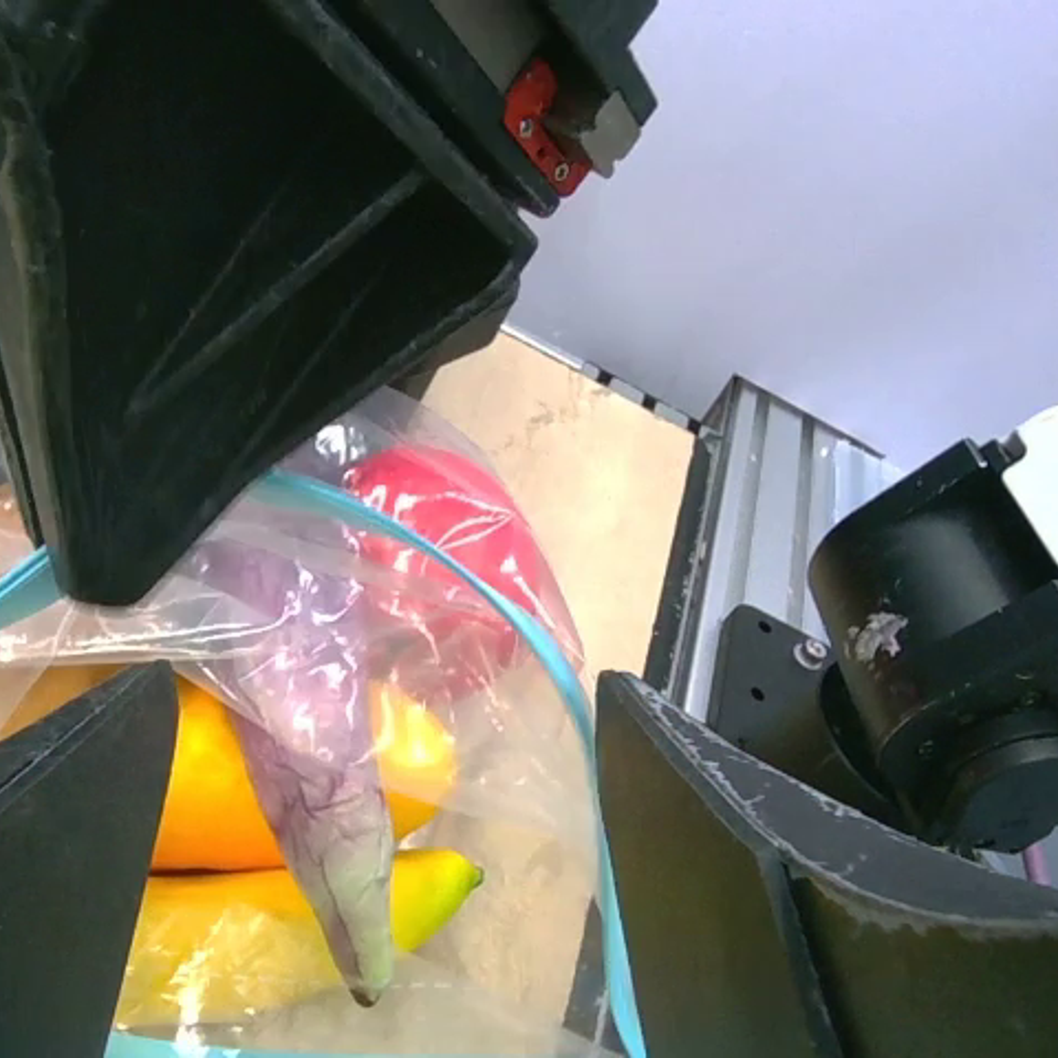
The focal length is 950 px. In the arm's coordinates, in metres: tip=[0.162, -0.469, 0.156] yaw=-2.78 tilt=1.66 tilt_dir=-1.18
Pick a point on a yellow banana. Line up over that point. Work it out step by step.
Yellow banana: at (232, 957)
Spot straight below the gripper: (241, 977)
Gap right in the picture ≈ -0.003 m
Gap up in the picture ≈ 0.003 m
Picture right, in the arm's axes = (cos(yaw), sin(yaw)) = (cos(-2.78), sin(-2.78)) = (-0.935, -0.354)
Picture up, in the arm's axes = (-sin(yaw), cos(yaw)) = (0.354, -0.935)
Move = gap right × picture right + gap up × picture up = -0.003 × (-0.935, -0.354) + 0.003 × (0.354, -0.935) = (0.004, -0.002) m
Goal = tip + move = (0.162, -0.469) + (0.004, -0.002) = (0.166, -0.471) m
Distance to move = √(0.004² + (-0.002)²) = 0.004 m
Already lined up (within 0.02 m)? 0.004 < 0.02, so yes
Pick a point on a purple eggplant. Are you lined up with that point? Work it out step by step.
Purple eggplant: at (309, 792)
Spot straight below the gripper: (241, 977)
Gap right in the picture ≈ 0.002 m
Gap up in the picture ≈ 0.019 m
Picture right, in the arm's axes = (cos(yaw), sin(yaw)) = (cos(-2.78), sin(-2.78)) = (-0.935, -0.354)
Picture up, in the arm's axes = (-sin(yaw), cos(yaw)) = (0.354, -0.935)
Move = gap right × picture right + gap up × picture up = 0.002 × (-0.935, -0.354) + 0.019 × (0.354, -0.935) = (0.005, -0.018) m
Goal = tip + move = (0.162, -0.469) + (0.005, -0.018) = (0.167, -0.487) m
Distance to move = √(0.005² + (-0.018)²) = 0.019 m
Lined up (within 0.02 m)? 0.019 < 0.02, so yes
